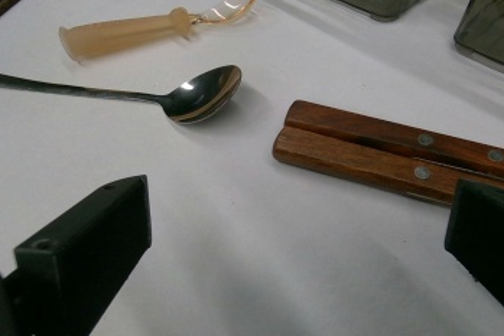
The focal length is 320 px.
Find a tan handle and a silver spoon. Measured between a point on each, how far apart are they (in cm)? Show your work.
Tan handle: at (93, 41), depth ≈ 19.3 cm
Silver spoon: at (202, 94), depth ≈ 15.3 cm
Difference in the image plane ≈ 8.7 cm
Depth difference = 19.3 − 15.3 = 4.0 cm
Straight-line distance = √(difference in the image plane² + depth difference²) = √(8.7² + 4.0²) = 9.6 cm
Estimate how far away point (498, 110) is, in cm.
14.7
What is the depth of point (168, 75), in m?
0.185
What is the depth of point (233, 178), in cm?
14.0
